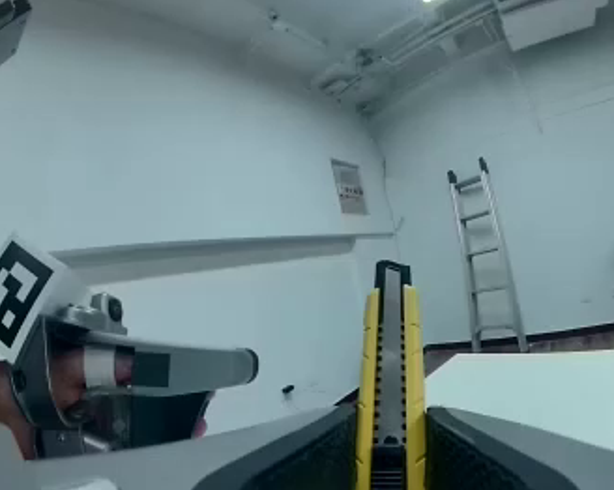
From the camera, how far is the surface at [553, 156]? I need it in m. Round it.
1.9 m

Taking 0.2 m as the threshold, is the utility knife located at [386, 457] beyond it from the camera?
no

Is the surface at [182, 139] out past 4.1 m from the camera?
no

